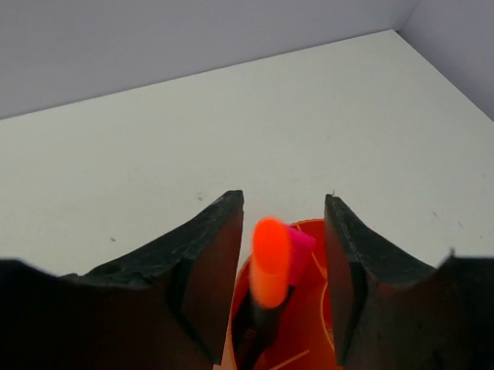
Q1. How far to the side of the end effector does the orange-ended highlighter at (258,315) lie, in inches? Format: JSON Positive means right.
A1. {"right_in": -0.6}

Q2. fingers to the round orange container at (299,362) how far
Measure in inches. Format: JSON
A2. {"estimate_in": 4.3}

